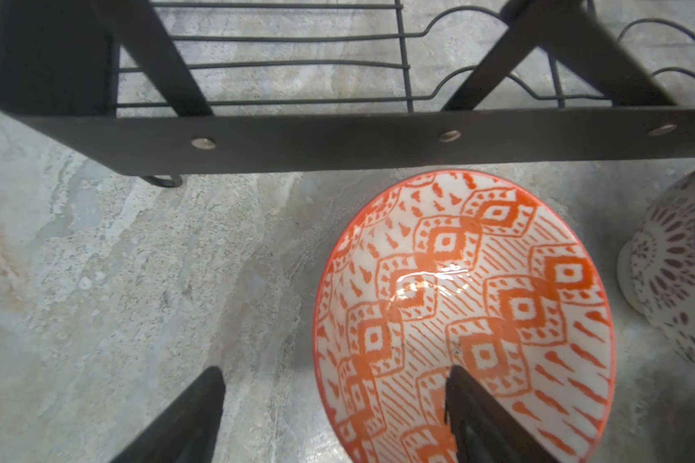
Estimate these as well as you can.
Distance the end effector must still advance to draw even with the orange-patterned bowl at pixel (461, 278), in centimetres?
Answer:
5.4 centimetres
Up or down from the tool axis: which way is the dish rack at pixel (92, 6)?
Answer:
up
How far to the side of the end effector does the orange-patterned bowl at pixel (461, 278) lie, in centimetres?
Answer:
6.7 centimetres to the right
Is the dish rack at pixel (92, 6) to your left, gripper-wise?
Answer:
yes
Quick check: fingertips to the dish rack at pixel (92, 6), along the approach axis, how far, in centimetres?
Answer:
0.7 centimetres
